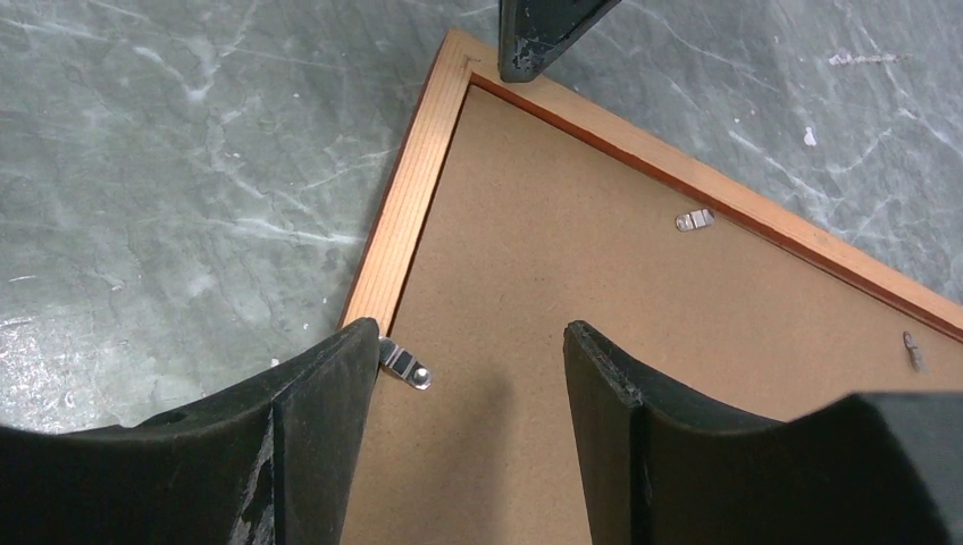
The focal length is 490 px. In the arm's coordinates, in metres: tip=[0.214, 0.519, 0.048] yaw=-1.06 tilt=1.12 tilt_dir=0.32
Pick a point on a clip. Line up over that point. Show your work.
Clip: at (404, 363)
Spot straight below the gripper: (449, 337)
Offset right in the picture ~ -0.016 m
Offset up in the picture ~ -0.008 m
Picture right, in the arm's axes = (cos(yaw), sin(yaw)) = (cos(-1.06), sin(-1.06)) = (0.489, -0.872)
Picture up, in the arm's axes = (-sin(yaw), cos(yaw)) = (0.872, 0.489)
Move = offset right * picture right + offset up * picture up = -0.016 * (0.489, -0.872) + (-0.008) * (0.872, 0.489) = (-0.015, 0.010) m
New position = tip + move = (0.214, 0.519) + (-0.015, 0.010) = (0.199, 0.529) m
Length of the move = sqrt((-0.015)**2 + 0.010**2) = 0.018 m
Lined up before moving (within 0.02 m)? 0.018 < 0.02, so yes
